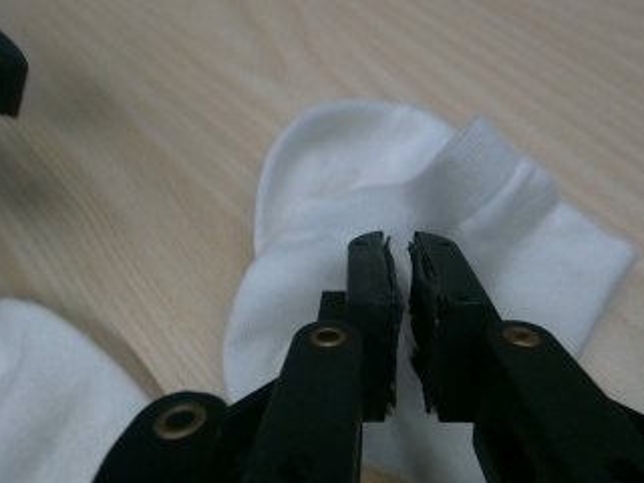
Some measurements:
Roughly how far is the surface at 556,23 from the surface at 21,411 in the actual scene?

approximately 0.212 m

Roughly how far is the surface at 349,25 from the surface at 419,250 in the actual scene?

approximately 0.119 m

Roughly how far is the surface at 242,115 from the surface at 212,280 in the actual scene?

approximately 0.060 m

